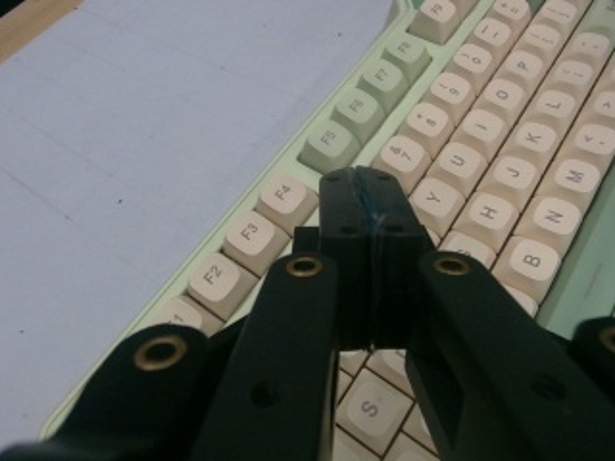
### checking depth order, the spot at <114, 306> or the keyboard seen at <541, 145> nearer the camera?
The keyboard seen at <541, 145> sits closer.

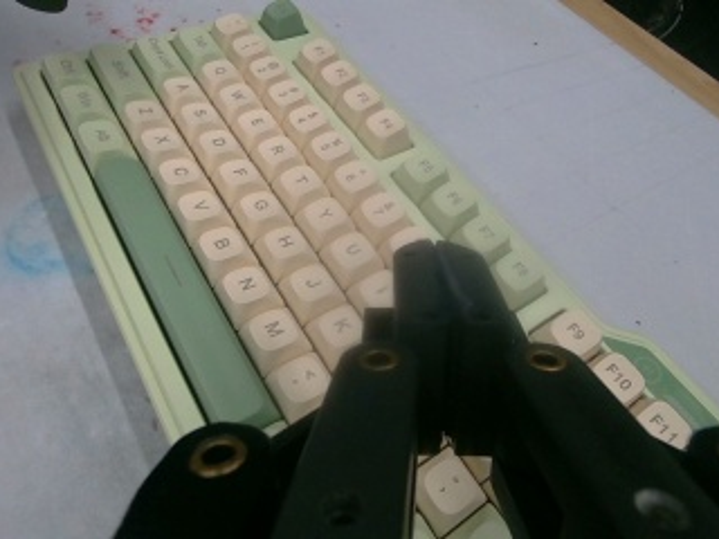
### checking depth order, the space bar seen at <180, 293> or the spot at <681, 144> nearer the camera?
The space bar seen at <180, 293> sits closer.

